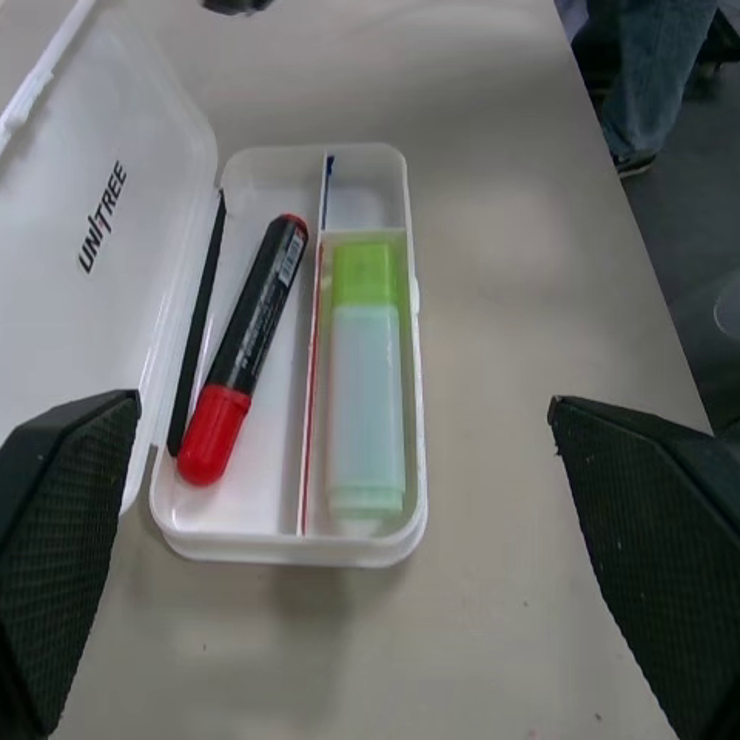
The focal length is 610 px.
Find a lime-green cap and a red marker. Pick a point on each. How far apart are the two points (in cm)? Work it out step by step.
Lime-green cap: at (363, 262), depth ≈ 23.8 cm
Red marker: at (225, 393), depth ≈ 20.9 cm
Difference across the image ≈ 7.1 cm
Depth difference = 23.8 - 20.9 = 2.9 cm
Straight-line distance = sqrt(difference across the image^2 + depth difference^2) = sqrt(7.1^2 + 2.9^2) = 7.7 cm
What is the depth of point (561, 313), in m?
0.236
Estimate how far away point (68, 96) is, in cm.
19.0
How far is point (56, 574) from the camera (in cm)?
6.9
